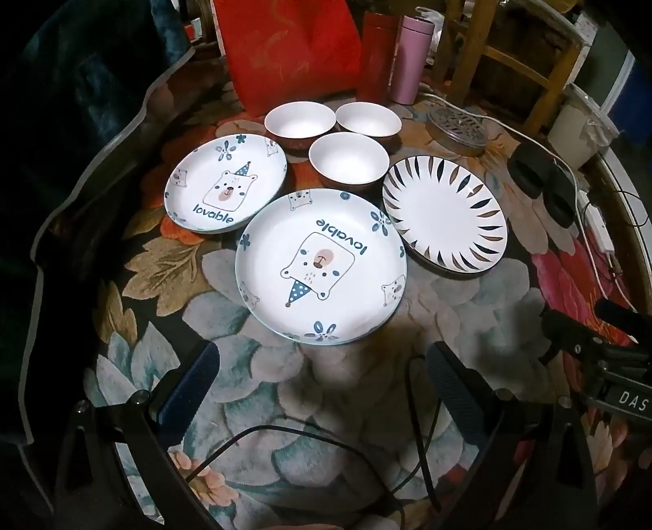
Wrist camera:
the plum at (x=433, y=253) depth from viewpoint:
no plum in view
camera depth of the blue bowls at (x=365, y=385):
not visible
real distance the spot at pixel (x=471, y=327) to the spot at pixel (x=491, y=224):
16.2 centimetres
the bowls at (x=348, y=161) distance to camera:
34.4 centimetres
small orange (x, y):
not visible
